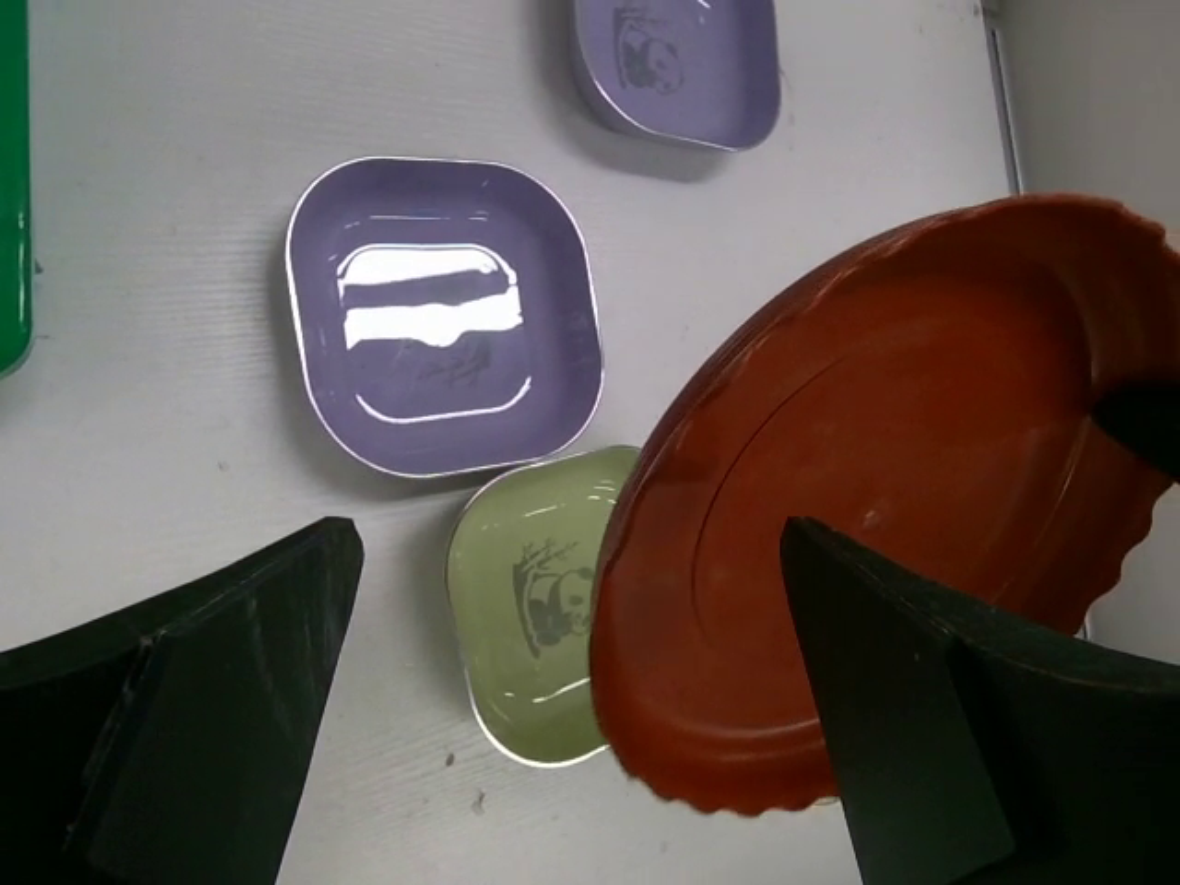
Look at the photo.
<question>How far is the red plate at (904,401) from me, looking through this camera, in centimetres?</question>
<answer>Roughly 17.3 cm from the viewpoint.</answer>
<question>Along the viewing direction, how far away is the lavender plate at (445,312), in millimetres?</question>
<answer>Depth: 359 mm.</answer>
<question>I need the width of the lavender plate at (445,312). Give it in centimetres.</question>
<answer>It measures about 14.5 cm.</answer>
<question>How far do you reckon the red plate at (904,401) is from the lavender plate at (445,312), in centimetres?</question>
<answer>Straight line: 24.5 cm.</answer>
